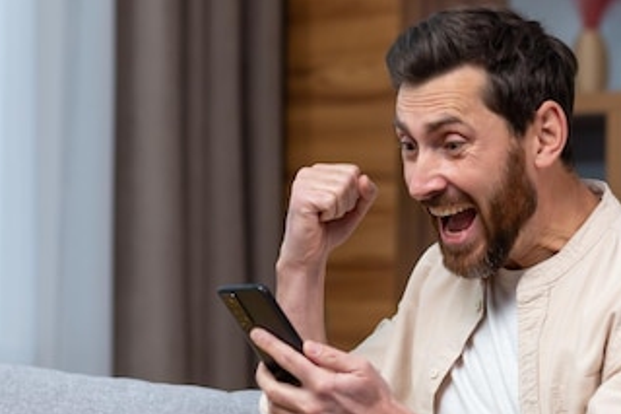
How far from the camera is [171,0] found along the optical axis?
687 centimetres

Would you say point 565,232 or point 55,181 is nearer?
point 565,232

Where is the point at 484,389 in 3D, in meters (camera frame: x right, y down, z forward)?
(0.20, 0.21, 4.10)

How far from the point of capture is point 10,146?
20.4 ft

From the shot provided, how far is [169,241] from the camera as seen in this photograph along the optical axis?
6811 mm

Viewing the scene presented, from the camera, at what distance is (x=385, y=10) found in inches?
296

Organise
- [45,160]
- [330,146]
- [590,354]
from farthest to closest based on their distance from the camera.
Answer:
[330,146]
[45,160]
[590,354]

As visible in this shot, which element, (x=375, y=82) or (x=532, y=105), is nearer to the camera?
(x=532, y=105)

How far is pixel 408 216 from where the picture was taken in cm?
754

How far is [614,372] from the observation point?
370cm

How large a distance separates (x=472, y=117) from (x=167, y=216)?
287 cm

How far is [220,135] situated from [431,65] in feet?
10.3

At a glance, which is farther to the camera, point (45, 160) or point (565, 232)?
point (45, 160)

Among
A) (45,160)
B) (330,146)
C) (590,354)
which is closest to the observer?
(590,354)

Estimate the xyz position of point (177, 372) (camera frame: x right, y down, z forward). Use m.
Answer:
(-0.25, 0.31, 6.81)

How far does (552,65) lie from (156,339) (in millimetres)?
2802

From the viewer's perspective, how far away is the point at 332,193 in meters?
4.40

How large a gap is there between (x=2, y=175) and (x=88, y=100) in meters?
0.52

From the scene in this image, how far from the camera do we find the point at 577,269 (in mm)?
3962

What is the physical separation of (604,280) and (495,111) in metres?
0.25

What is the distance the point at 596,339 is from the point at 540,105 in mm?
333

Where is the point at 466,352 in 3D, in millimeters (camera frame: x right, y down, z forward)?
(181, 169, 4179)

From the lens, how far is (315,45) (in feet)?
25.2
